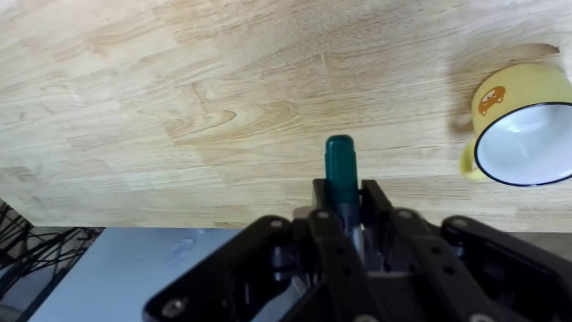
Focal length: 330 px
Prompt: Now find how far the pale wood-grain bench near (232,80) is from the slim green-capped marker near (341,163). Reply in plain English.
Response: Roughly 12.3 in.

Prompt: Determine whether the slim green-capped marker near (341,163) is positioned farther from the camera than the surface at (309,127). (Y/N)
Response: N

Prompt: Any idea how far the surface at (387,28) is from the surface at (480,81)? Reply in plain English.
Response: It comes to 4.5 in.

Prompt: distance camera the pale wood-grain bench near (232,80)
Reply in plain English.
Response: It's roughly 17.2 in from the lens.

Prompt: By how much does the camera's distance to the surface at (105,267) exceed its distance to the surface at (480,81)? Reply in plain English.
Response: My estimate is 50.6 in.

